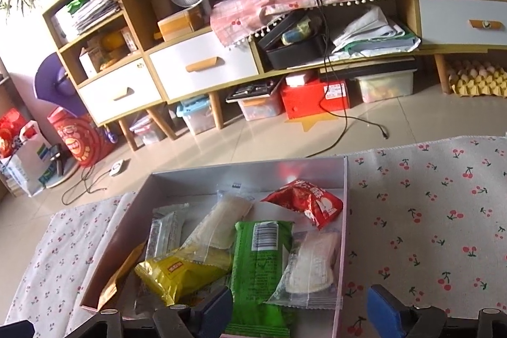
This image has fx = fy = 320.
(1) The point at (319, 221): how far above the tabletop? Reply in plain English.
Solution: Measured up from the tabletop, the point at (319, 221) is at 1.7 cm.
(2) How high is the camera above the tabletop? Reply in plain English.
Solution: The camera is 24.2 cm above the tabletop.
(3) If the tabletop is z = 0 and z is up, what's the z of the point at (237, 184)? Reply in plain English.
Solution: Relative to the tabletop, the height of the point at (237, 184) is 1.7 cm.
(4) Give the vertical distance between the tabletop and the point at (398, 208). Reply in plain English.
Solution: Relative to the tabletop, the height of the point at (398, 208) is 0.0 cm.
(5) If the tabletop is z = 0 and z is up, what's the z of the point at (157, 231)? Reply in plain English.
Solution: Relative to the tabletop, the height of the point at (157, 231) is 3.4 cm.
